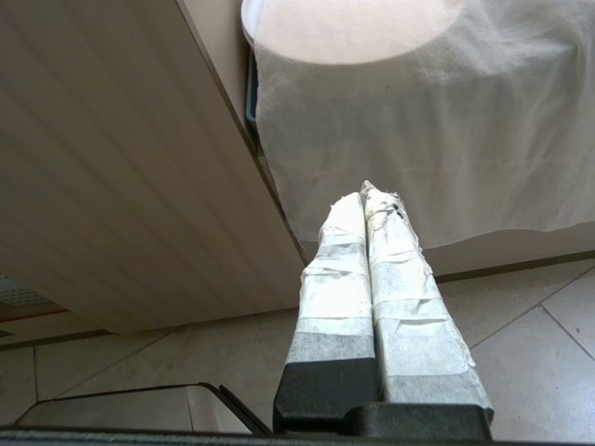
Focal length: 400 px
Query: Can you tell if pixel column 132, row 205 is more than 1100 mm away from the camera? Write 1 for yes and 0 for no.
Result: 0
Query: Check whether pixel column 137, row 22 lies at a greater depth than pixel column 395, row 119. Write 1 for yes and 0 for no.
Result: 0
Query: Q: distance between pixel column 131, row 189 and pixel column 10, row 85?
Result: Approx. 146 mm
